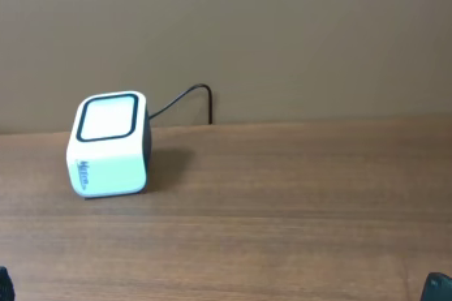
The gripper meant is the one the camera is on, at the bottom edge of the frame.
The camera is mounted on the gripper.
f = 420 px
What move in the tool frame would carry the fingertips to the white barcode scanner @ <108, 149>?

left by 12.4 centimetres / down by 14.1 centimetres / forward by 35.8 centimetres

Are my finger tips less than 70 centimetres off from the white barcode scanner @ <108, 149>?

yep

